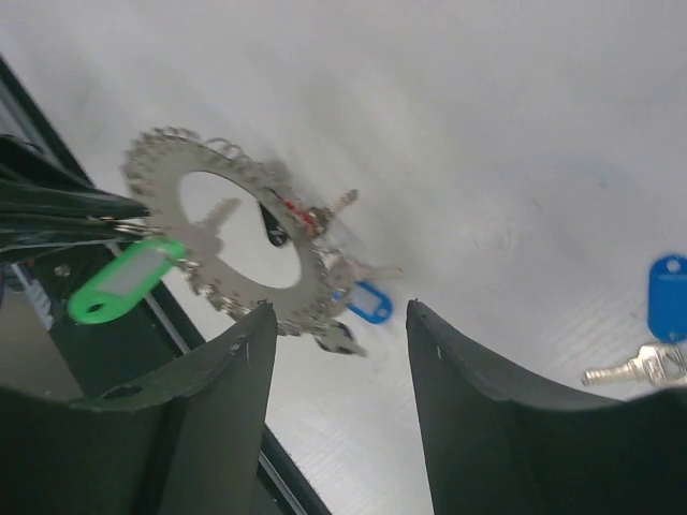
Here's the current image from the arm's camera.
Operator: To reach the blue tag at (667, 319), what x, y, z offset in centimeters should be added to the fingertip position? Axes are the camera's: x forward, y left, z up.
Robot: (8.1, -18.1, -1.4)
